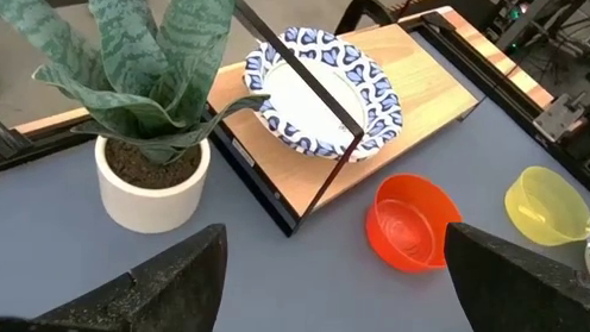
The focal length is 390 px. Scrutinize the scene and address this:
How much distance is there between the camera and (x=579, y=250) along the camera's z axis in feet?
1.93

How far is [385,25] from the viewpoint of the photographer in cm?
73.9

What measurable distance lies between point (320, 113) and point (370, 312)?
22.5 cm

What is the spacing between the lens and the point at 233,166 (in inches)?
18.19

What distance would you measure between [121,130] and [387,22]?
601 millimetres

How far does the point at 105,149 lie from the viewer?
338 millimetres

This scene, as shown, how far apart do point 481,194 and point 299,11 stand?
76.08 inches

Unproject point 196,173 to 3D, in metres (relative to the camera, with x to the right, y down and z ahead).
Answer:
(-0.089, 0.007, 0.353)

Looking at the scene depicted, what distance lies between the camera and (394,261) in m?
0.44

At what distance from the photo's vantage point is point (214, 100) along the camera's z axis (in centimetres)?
45.5

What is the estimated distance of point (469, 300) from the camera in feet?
0.30

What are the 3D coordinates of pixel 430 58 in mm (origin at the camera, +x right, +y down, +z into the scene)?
(243, -193, 691)

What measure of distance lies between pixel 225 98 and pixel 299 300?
24.6 centimetres

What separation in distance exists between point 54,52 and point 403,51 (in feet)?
1.85

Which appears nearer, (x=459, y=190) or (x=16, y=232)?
(x=16, y=232)

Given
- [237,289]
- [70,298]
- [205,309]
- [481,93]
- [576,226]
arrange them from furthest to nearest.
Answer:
[481,93]
[576,226]
[237,289]
[70,298]
[205,309]

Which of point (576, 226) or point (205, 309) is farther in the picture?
point (576, 226)

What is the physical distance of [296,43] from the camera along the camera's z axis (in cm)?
46.4

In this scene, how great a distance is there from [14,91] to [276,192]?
4.540ft

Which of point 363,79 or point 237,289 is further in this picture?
point 363,79

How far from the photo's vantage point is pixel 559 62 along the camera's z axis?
3009mm

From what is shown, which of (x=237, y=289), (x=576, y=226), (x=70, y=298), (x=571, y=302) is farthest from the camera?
(x=576, y=226)

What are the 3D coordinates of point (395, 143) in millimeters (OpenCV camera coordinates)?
(137, -31, 523)
